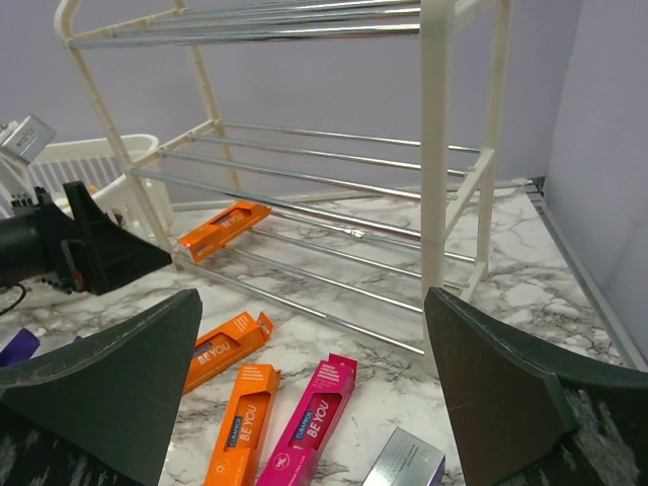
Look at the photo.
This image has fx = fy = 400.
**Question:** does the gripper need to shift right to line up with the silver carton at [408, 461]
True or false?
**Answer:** true

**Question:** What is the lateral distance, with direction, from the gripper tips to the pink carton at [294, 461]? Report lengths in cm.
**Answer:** I'd say 2.4 cm left.

